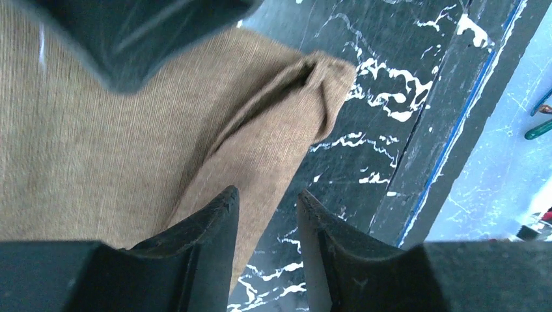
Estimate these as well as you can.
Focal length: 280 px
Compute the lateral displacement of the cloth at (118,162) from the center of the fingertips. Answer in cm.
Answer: Left by 7.9 centimeters
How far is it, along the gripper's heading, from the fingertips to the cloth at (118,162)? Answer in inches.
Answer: 0.5 inches
